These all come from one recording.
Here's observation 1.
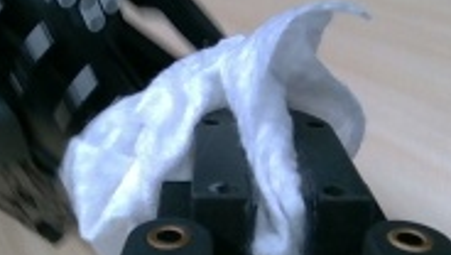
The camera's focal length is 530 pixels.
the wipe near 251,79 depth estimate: 10 centimeters
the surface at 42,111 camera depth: 13 centimeters
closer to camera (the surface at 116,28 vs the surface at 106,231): the surface at 106,231
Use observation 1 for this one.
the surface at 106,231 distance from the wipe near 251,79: 4 centimeters
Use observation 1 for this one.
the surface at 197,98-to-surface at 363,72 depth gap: 16 centimeters
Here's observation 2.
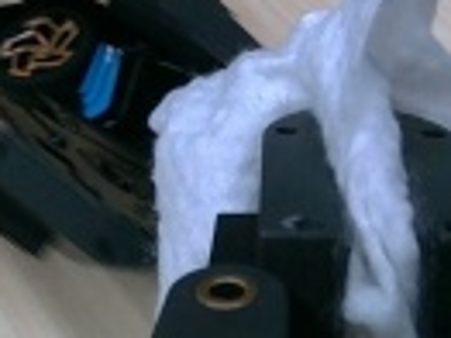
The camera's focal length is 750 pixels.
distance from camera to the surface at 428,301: 8 centimeters
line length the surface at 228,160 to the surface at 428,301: 4 centimeters
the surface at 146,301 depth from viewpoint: 19 centimeters
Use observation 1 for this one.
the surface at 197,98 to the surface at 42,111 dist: 4 centimeters
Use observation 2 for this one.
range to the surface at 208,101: 12 centimeters
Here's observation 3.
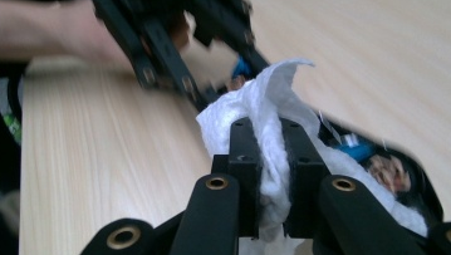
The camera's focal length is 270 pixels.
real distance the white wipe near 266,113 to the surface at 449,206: 16 centimeters
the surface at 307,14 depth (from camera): 32 centimeters
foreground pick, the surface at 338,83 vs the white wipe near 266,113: the white wipe near 266,113
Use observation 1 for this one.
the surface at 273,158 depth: 9 centimeters
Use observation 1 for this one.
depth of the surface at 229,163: 8 centimeters
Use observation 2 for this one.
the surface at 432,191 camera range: 8 centimeters
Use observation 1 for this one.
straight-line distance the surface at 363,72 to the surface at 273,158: 19 centimeters
